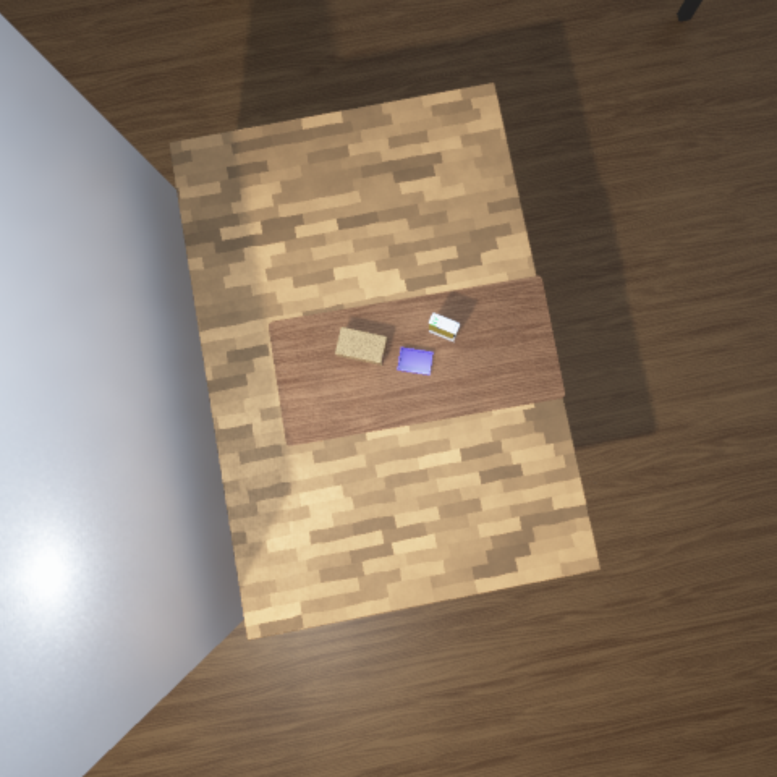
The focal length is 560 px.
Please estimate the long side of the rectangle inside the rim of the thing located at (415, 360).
62 mm

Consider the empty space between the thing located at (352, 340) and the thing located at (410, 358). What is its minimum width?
30 mm

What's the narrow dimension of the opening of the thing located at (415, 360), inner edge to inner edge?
43 mm

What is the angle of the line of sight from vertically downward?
7 degrees

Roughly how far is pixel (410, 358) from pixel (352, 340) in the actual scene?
126 mm

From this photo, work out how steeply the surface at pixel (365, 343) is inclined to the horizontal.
0 degrees

